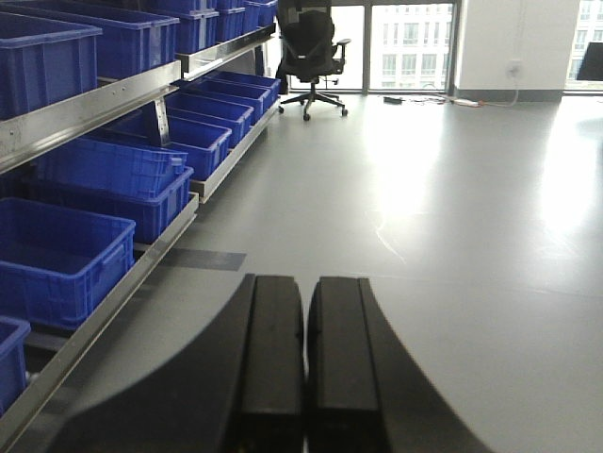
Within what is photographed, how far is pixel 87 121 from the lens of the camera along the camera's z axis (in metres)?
1.116

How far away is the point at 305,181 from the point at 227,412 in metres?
2.992

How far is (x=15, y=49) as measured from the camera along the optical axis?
2.829 ft

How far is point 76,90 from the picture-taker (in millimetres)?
1078

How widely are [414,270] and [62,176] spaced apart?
4.441 feet

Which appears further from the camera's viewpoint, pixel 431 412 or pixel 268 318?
pixel 268 318

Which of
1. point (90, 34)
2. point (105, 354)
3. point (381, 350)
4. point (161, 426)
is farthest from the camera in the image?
point (105, 354)

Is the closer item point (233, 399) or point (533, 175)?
point (233, 399)

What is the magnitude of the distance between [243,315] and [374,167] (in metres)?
3.301

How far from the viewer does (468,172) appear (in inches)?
113.30

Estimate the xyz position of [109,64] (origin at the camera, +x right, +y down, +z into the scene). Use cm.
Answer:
(-53.6, -42.0, 138.7)

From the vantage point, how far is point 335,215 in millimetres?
2565

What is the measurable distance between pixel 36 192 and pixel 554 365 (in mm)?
1740

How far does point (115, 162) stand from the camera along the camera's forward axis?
1.606 meters

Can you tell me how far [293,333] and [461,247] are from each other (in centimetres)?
199.0

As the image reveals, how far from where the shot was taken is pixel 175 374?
3.11 inches

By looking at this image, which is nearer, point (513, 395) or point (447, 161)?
point (513, 395)

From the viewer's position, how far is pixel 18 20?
107.7 cm

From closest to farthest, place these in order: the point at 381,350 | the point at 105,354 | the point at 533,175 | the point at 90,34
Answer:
the point at 381,350
the point at 90,34
the point at 105,354
the point at 533,175

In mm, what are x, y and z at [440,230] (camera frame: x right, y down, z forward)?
(683, 113, 2112)

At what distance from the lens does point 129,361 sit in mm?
1468

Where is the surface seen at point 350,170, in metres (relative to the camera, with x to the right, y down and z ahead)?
(0.430, -0.252, 3.283)

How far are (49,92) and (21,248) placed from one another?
0.714m
